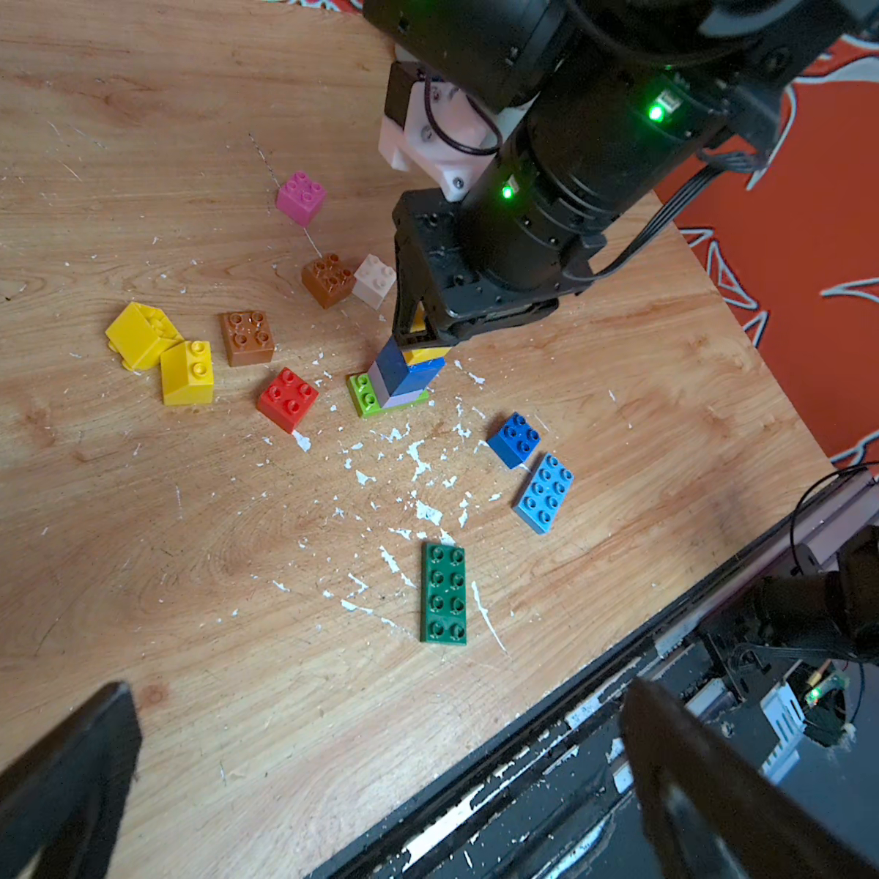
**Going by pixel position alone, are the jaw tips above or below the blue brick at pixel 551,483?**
below

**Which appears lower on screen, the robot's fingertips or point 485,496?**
the robot's fingertips

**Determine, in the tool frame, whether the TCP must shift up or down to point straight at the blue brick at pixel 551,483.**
down

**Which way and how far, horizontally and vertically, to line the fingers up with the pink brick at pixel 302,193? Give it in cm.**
left by 6.3, up by 6.3

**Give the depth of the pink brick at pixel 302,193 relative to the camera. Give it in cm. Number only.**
42.9

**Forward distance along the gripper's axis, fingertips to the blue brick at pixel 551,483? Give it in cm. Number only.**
29.2

